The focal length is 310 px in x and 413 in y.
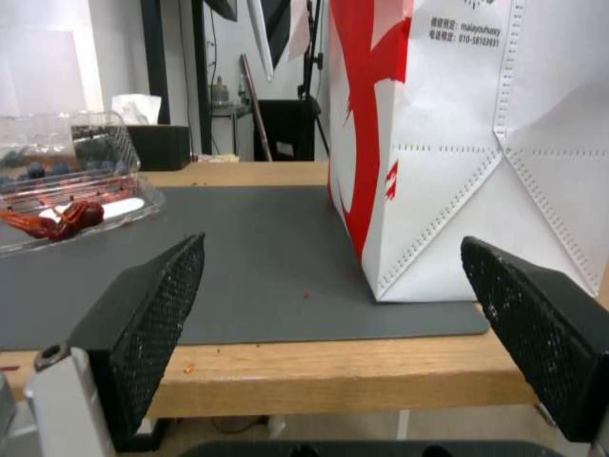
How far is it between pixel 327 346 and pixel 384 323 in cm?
4.8

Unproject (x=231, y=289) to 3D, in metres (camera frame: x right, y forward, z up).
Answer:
(-0.067, 0.276, -0.041)

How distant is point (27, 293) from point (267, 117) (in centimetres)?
270.1

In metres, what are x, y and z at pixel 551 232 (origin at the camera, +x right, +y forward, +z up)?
(0.190, 0.234, -0.003)

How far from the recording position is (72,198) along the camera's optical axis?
43.7 centimetres

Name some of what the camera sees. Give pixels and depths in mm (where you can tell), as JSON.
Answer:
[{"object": "takeout bag", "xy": [469, 146], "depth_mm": 220}, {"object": "open clear clamshell box", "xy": [70, 185]}]

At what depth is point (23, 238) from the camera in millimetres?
365

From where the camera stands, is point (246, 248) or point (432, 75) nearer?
point (432, 75)

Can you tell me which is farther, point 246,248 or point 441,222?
point 246,248

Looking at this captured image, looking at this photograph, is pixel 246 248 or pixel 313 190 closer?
pixel 246 248

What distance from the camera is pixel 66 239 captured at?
376 mm

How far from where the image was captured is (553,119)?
0.710 feet

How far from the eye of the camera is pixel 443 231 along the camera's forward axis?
0.767ft

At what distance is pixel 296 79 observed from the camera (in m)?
2.750

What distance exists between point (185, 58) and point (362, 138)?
108.3cm

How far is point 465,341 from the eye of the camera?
8.20 inches

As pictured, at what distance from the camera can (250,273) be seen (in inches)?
11.77

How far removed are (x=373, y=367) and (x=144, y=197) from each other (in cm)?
42.9
